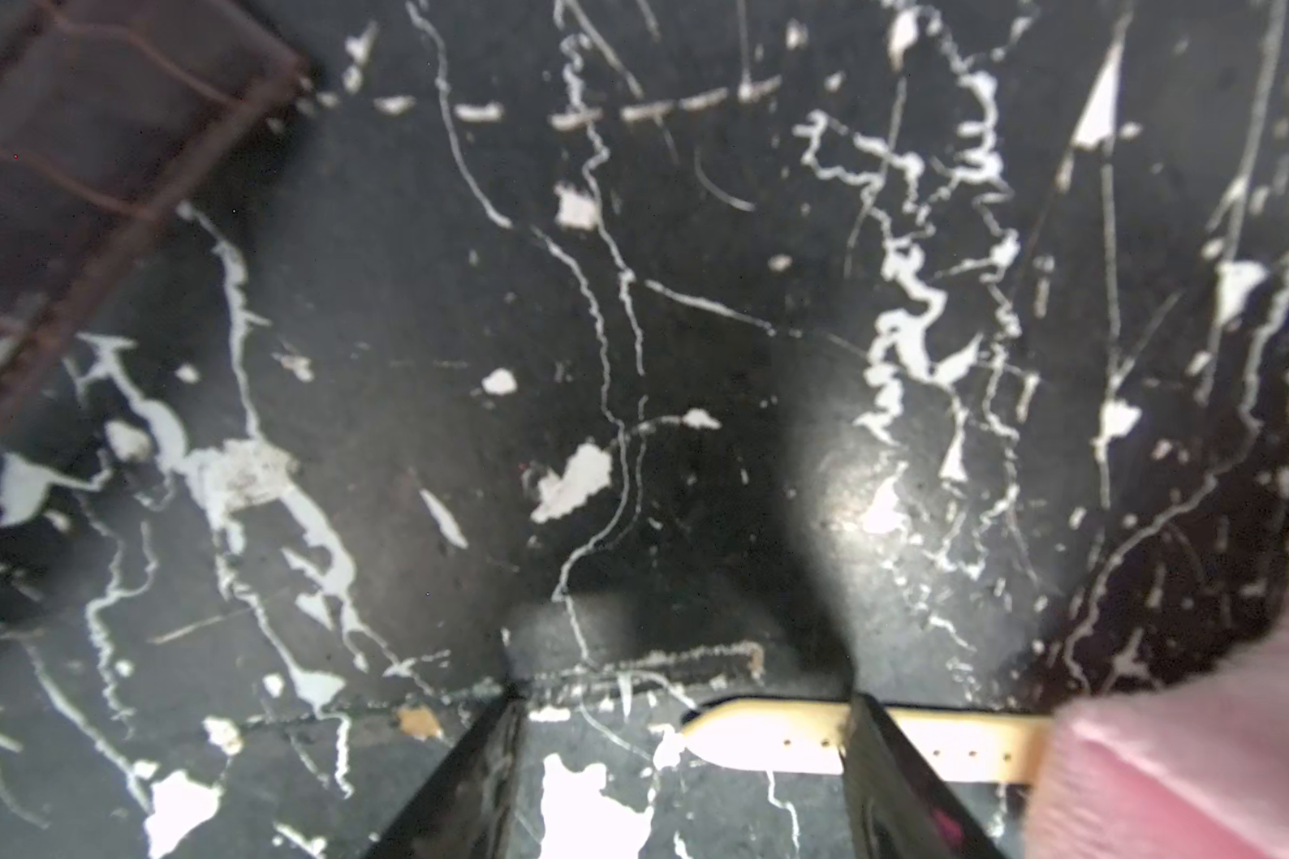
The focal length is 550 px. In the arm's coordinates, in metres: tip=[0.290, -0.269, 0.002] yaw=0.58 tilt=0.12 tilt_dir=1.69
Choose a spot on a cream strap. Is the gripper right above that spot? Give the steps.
Cream strap: at (772, 746)
Spot straight below the gripper: (687, 696)
Gap right in the image ≈ 0.017 m
Gap up in the image ≈ -0.011 m
Image right, in the arm's axes = (cos(yaw), sin(yaw)) = (cos(0.58), sin(0.58)) = (0.836, 0.548)
Image up, in the arm's axes = (-sin(yaw), cos(yaw)) = (-0.548, 0.836)
Move = gap right * image right + gap up * image up = 0.017 * (0.836, 0.548) + (-0.011) * (-0.548, 0.836) = (0.020, 0.000) m
Target = tip + move = (0.290, -0.269) + (0.020, 0.000) = (0.310, -0.269) m
Length of the move = sqrt(0.020^2 + 0.000^2) = 0.02000 m
Lined up (within 0.02 m)? 0.02000 >= 0.02, so no
